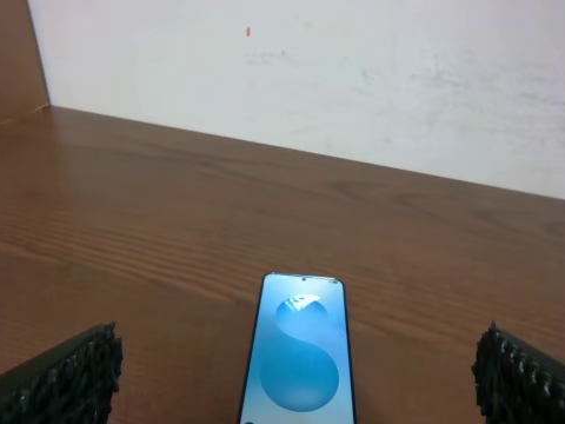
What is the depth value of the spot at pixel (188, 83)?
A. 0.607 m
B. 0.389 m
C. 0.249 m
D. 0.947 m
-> A
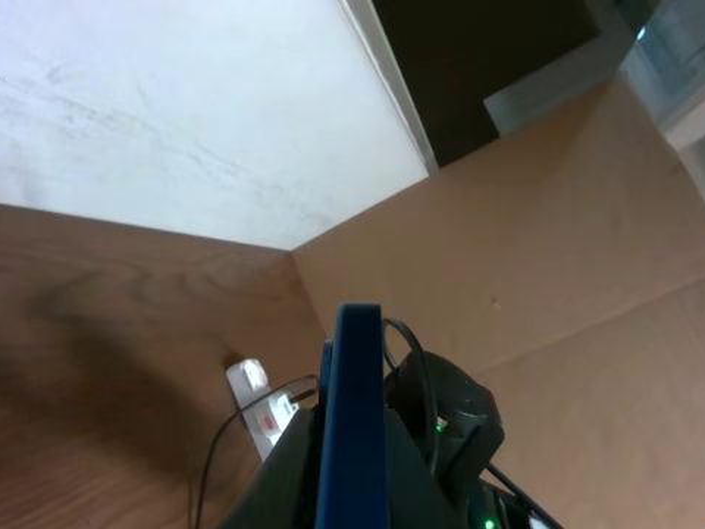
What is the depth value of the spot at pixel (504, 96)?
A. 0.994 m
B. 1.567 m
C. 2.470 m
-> A
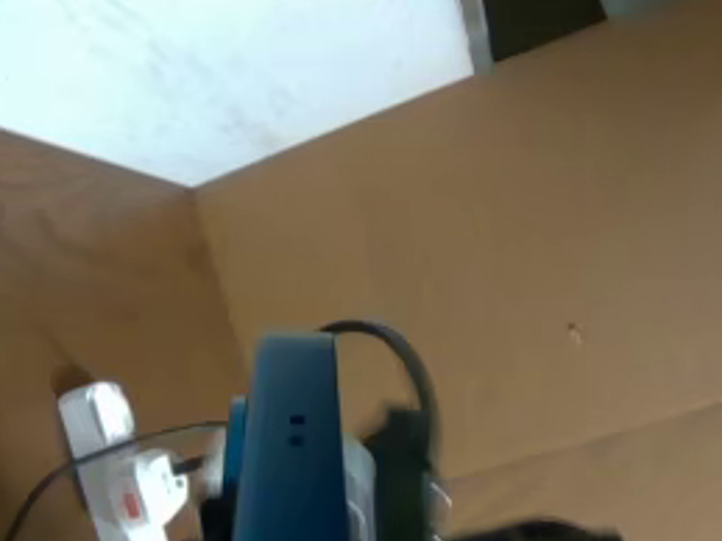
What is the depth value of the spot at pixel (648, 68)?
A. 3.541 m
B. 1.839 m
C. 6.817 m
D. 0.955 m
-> D
